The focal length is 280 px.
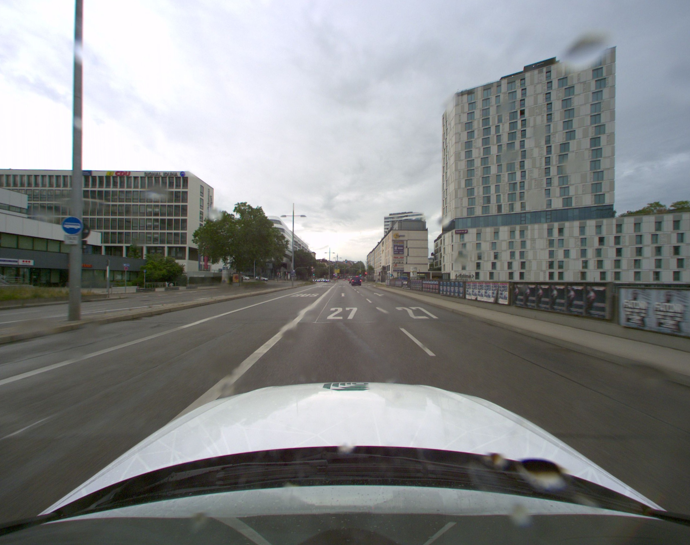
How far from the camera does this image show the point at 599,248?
70.9 meters

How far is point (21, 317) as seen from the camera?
12226 mm

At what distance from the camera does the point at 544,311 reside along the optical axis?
8996 millimetres

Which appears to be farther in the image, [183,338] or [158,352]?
[183,338]

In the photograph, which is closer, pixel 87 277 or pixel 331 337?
pixel 331 337

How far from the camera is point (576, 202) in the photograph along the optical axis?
73.0 metres

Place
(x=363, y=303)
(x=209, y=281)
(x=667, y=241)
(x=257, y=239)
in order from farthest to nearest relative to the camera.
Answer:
(x=667, y=241) → (x=257, y=239) → (x=209, y=281) → (x=363, y=303)

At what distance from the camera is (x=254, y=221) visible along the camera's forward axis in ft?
177

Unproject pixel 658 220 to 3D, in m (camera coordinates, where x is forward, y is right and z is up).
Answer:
(66.15, 73.21, 11.87)

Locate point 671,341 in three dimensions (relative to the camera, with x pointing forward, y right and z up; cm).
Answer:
(550, 637, -134)

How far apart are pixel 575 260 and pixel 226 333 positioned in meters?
90.5

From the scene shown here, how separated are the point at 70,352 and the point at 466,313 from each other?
1198 cm

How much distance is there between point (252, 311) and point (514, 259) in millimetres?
84220

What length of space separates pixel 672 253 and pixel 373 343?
3727 inches

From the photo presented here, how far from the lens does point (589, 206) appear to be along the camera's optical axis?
7194 cm

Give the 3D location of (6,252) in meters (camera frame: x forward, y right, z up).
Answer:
(34.96, -43.23, 2.56)

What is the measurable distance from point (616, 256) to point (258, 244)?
280 feet

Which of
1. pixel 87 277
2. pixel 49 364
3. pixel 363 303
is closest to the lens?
pixel 49 364

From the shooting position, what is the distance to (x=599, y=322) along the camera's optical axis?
7.05 meters

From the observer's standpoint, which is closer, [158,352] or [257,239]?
[158,352]

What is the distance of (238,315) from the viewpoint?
1142 centimetres

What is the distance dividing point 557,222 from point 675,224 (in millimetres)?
21835

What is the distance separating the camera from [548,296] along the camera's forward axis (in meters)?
8.69
